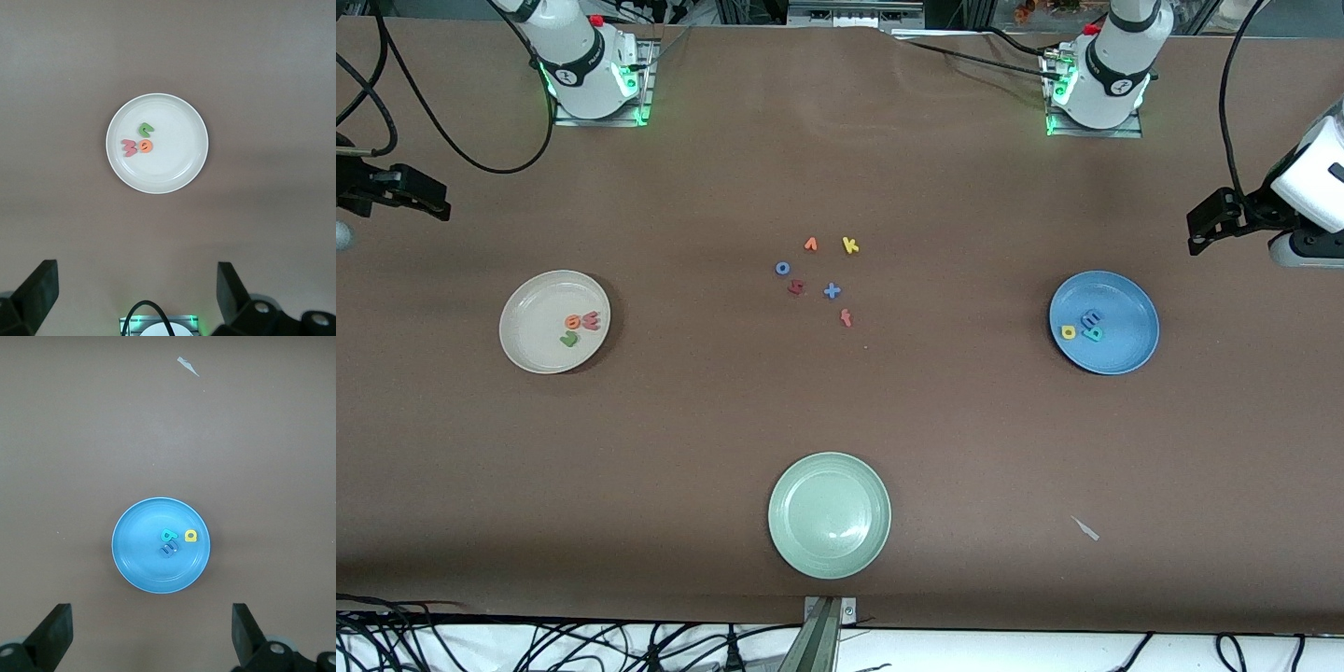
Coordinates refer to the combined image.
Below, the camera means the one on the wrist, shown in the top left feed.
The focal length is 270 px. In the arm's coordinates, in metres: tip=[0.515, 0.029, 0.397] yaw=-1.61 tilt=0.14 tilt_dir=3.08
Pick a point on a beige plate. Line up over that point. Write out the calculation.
Beige plate: at (177, 157)
Spot straight below the gripper: (151, 149)
Offset right in the picture ≈ 0.054 m
Offset up in the picture ≈ -0.019 m
Picture right, in the arm's axes = (cos(yaw), sin(yaw)) = (cos(-1.61), sin(-1.61)) = (-0.039, -0.999)
Picture up, in the arm's axes = (-sin(yaw), cos(yaw)) = (0.999, -0.039)
Move = offset right × picture right + offset up × picture up = 0.054 × (-0.039, -0.999) + (-0.019) × (0.999, -0.039) = (-0.021, -0.053) m
Target = tip + move = (0.515, 0.029) + (-0.021, -0.053) = (0.494, -0.024) m
Distance to move = √((-0.021)² + (-0.053)²) = 0.057 m
Lined up to begin with (within 0.02 m)? 0.057 ≥ 0.02, so no
